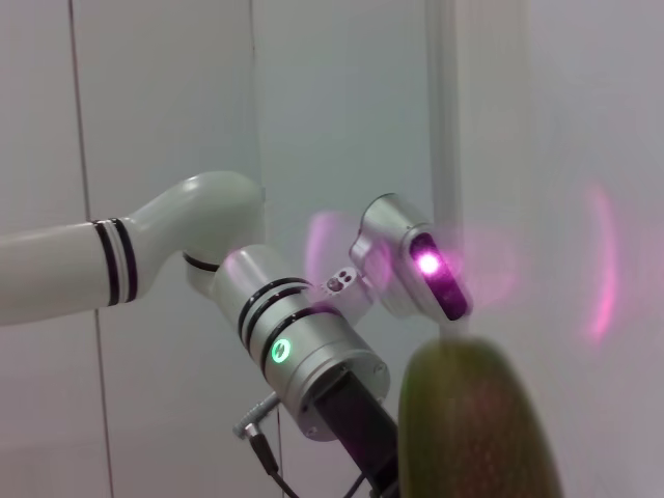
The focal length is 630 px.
(1) From the camera's point of view, is the surface at 554,84 or the surface at 184,412 farther away? Reply in plain English.
Solution: The more distant is the surface at 184,412.
(2) Which one is farther, camera-wise: the surface at 309,478 or the surface at 646,33? Reply in plain English.
Solution: The surface at 309,478 is further.
(3) Need to know how much deeper the surface at 524,283 is than the surface at 603,331. Reply in plain English.
Solution: Around 184 mm, I think.
